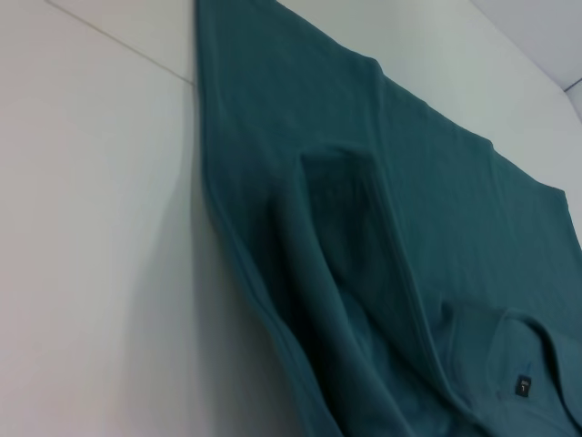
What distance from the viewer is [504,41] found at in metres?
0.959

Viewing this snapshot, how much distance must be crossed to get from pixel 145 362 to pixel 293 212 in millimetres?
124

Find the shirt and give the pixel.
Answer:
(382, 182)

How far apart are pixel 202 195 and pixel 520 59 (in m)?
0.858

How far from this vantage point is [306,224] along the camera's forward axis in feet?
1.015

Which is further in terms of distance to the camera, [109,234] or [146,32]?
[146,32]

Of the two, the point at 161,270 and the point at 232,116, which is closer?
the point at 161,270

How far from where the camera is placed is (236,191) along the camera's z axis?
0.306 meters

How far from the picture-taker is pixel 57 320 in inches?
8.25

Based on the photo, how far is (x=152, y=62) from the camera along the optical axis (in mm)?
320

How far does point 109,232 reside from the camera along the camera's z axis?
244 millimetres

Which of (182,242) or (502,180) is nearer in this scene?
(182,242)

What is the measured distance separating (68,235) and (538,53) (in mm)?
1010

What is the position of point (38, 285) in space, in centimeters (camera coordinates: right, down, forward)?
(-9.3, 2.4, 21.1)

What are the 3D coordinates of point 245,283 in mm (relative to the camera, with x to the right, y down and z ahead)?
(-19, 30, 272)

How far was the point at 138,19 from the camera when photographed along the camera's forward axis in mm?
332

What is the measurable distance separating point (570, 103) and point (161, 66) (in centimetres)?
96.9

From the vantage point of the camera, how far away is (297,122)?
0.387 m
